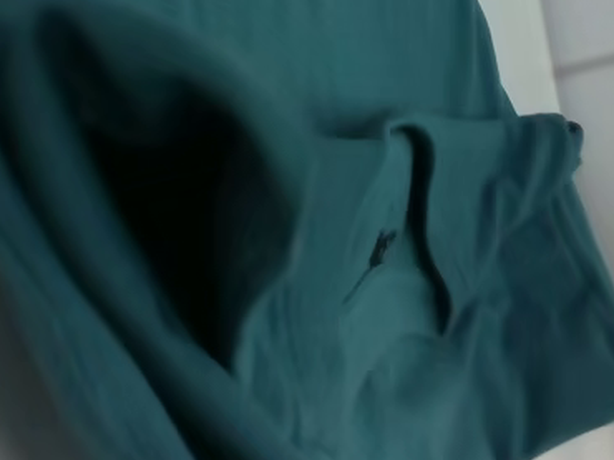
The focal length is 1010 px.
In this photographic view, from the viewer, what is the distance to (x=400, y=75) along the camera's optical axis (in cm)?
48.9

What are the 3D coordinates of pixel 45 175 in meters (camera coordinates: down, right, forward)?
(-0.012, -0.058, 0.219)

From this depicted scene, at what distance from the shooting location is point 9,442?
0.689 feet

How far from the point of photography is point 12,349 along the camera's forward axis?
21.4 cm

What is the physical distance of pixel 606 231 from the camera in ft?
2.868

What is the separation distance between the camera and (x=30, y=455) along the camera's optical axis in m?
0.215

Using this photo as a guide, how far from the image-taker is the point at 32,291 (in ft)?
0.699

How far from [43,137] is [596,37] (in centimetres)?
74.8

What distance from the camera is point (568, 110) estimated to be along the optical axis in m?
0.888

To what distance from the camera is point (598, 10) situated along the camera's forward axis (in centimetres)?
89.3

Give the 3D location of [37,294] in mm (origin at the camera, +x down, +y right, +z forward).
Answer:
(14, -58, 214)

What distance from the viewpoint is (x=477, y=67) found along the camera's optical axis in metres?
0.592

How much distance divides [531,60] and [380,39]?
0.375 m

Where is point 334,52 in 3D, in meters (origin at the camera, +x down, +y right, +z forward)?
(-0.074, 0.011, 0.421)
